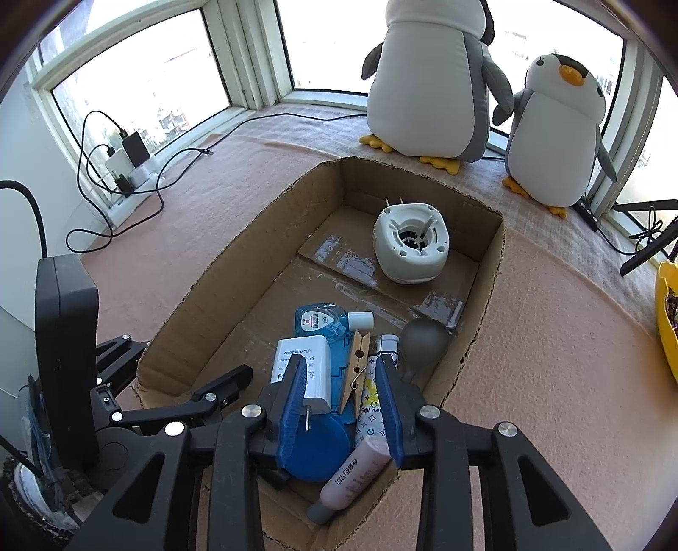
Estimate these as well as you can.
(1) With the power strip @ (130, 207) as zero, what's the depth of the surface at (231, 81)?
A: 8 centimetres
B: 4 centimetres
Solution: A
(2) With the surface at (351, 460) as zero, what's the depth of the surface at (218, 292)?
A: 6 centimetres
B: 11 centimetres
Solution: A
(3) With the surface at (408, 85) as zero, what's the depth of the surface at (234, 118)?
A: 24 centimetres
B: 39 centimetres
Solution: A
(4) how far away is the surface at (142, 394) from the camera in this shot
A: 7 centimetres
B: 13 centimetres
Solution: B
